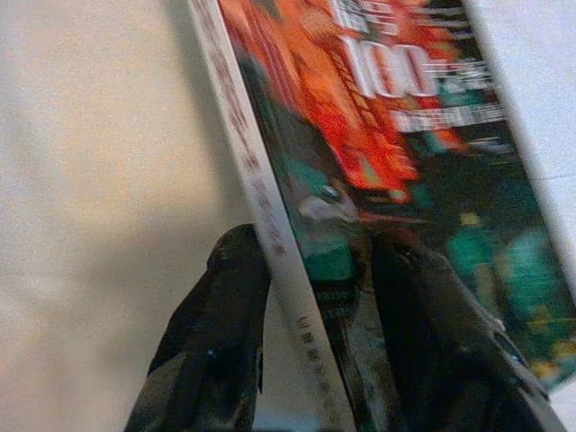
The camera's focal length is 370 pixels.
which is deeper the point at [446, 55] or the point at [22, 241]

The point at [446, 55]

Estimate the camera's range to the point at [305, 38].

~10.8 cm

Depth estimate for the point at [64, 363], please.

~11.0 cm

Give the depth of the point at [492, 328] relative to the camera.

~6.3 cm

I'd like the distance from the camera to the point at [513, 233].

~12.7 cm

